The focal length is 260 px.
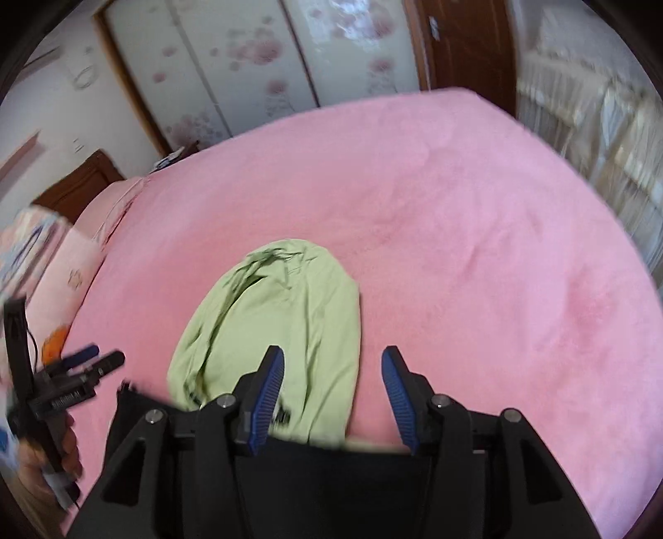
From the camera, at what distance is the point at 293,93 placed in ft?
4.215

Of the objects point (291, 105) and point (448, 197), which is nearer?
point (448, 197)

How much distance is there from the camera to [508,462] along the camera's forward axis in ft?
0.143

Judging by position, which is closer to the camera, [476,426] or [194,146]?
[476,426]

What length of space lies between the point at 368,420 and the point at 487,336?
0.142 metres

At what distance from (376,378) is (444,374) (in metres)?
0.065

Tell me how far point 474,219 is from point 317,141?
0.496 m

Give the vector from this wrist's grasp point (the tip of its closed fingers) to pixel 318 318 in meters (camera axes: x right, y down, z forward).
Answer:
(-0.014, -0.004, 0.111)

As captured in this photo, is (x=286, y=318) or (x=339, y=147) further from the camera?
(x=339, y=147)

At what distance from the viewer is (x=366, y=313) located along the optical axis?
0.272 metres

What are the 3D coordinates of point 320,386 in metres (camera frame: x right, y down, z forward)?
(-0.011, 0.088, 0.205)

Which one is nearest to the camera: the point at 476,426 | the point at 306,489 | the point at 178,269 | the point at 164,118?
the point at 476,426

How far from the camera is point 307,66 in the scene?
3.709ft

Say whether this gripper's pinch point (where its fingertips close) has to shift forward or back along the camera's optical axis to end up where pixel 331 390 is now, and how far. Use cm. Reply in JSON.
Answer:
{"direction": "forward", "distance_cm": 7.2}

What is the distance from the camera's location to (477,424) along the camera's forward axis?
0.065 meters

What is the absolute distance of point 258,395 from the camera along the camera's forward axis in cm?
7.9

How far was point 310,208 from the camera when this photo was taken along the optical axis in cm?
42.6

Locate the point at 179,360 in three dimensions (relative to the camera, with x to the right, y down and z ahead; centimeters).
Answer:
(-18.9, 9.5, 26.3)

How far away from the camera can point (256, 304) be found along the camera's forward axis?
27.8cm

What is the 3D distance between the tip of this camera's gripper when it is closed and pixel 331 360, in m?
0.091

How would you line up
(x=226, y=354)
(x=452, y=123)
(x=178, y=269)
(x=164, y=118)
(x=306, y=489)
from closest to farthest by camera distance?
(x=306, y=489), (x=226, y=354), (x=178, y=269), (x=452, y=123), (x=164, y=118)

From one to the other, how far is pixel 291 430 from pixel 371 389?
0.083 metres

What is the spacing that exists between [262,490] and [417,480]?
0.134 m

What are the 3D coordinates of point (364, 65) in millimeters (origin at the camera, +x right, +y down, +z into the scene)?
(190, -1319, 1107)

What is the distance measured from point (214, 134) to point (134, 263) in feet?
4.941

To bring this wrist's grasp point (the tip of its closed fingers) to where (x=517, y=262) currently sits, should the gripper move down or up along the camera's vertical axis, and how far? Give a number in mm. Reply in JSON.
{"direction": "up", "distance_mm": 63}

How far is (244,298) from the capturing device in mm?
288
